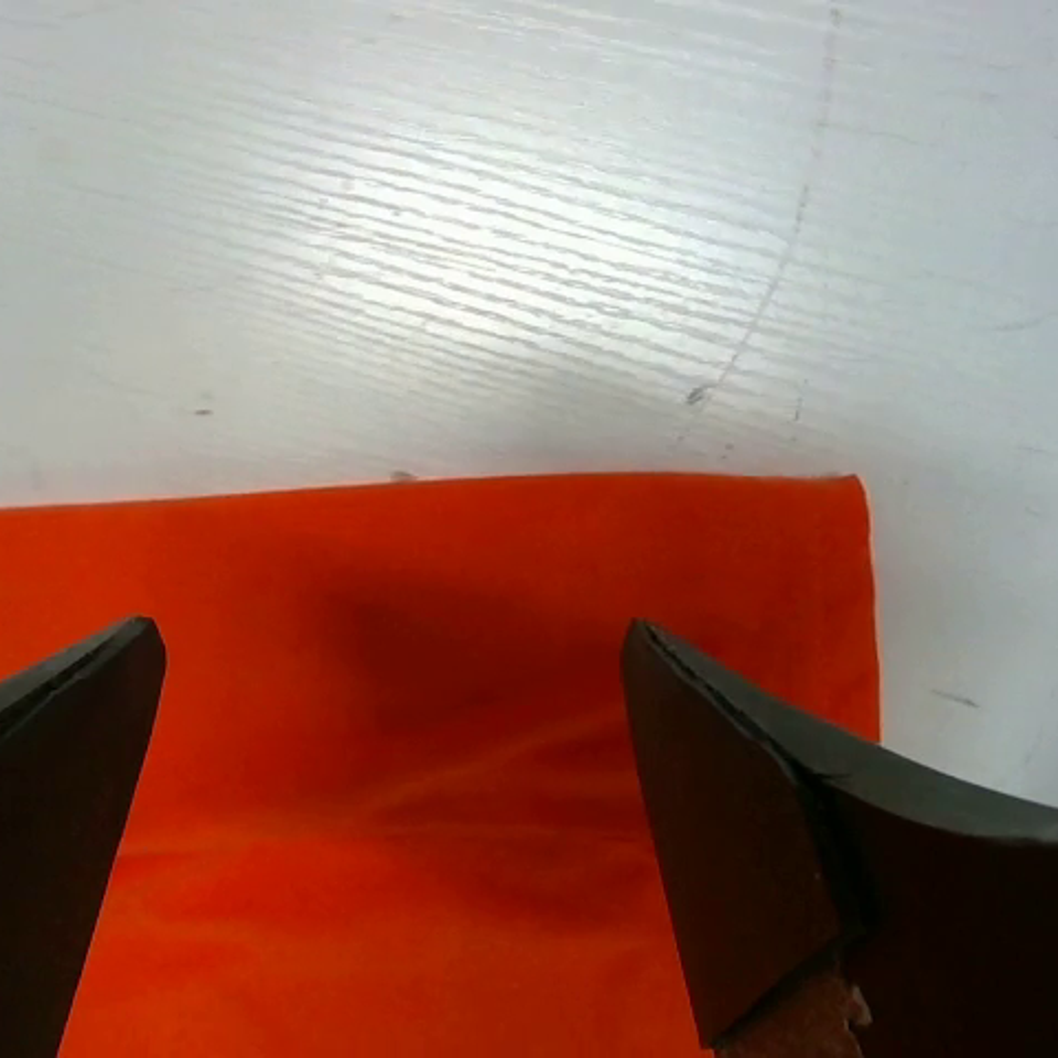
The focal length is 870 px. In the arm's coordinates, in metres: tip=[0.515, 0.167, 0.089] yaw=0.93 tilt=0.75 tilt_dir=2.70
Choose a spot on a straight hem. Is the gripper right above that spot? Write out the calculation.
Straight hem: pixel (470, 486)
Where the gripper would land: (449, 567)
Offset right in the picture ≈ 0.004 m
Offset up in the picture ≈ 0.021 m
Picture right, in the arm's axes = (cos(yaw), sin(yaw)) = (cos(0.93), sin(0.93)) = (0.598, 0.802)
Picture up, in the arm's axes = (-sin(yaw), cos(yaw)) = (-0.802, 0.598)
Move = offset right * picture right + offset up * picture up = 0.004 * (0.598, 0.802) + 0.021 * (-0.802, 0.598) = (-0.014, 0.016) m
New position = tip + move = (0.515, 0.167) + (-0.014, 0.016) = (0.501, 0.183) m
Length of the move = sqrt((-0.014)^2 + 0.016^2) = 0.021 m
Lined up (within 0.02 m)? 0.021 >= 0.02, so no
